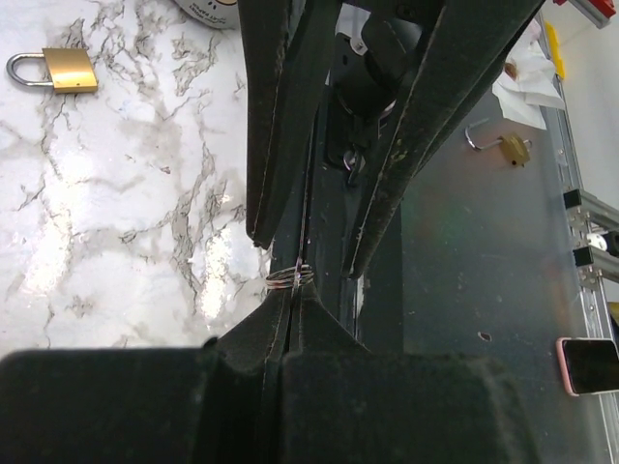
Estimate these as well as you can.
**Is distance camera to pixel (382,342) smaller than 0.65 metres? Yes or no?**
yes

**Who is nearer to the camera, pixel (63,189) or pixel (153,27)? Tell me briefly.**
Pixel (63,189) sits closer.

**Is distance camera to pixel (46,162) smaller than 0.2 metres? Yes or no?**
no

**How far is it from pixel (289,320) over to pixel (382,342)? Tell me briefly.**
They're about 0.314 metres apart.

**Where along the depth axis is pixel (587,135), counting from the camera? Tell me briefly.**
2.200 metres from the camera.

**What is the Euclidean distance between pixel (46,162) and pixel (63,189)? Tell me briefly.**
Straight line: 0.024 metres.

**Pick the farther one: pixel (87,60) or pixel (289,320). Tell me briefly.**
Pixel (87,60) is further away.

